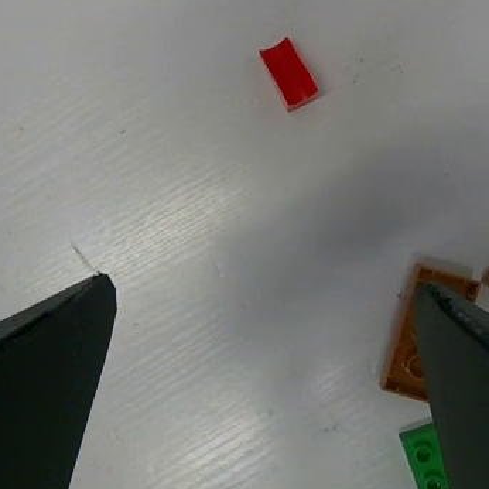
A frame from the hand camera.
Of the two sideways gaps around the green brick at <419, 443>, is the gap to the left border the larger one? Yes
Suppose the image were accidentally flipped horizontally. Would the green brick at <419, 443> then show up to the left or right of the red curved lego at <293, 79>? Left
